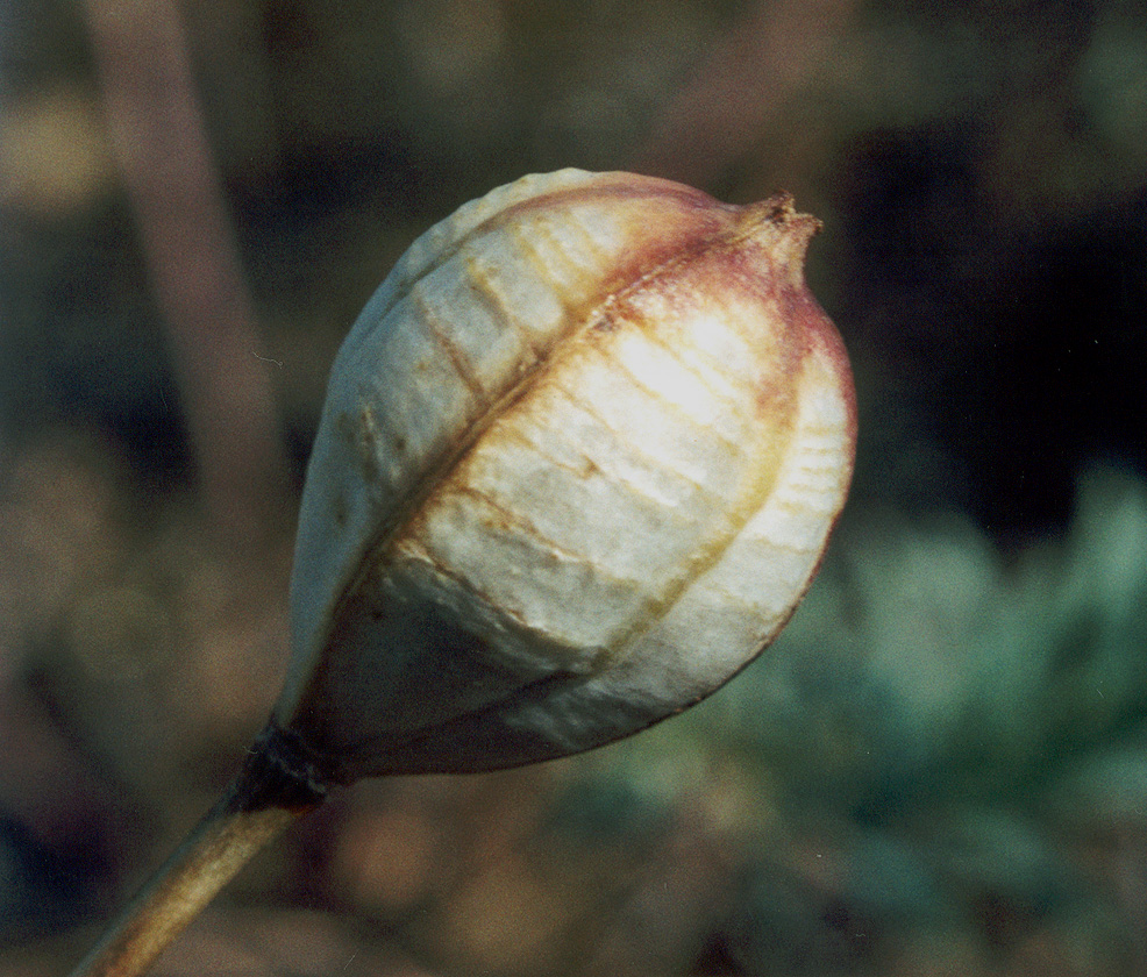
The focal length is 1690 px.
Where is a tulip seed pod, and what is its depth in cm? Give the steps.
Pixel: (563, 477)
Endpoints: (330, 775), (777, 198)
Span in pixels = √((777 - 330)² + (775 - 198)²) = 730 px
Actual span ≈ 3.0 cm
Distance from the camera = focal length · actual span / span in pixels = 1690 · 3.0 / 730 = 6.9 cm
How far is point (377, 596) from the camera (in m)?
0.069
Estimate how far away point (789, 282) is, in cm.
7.2
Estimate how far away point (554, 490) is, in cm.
6.7
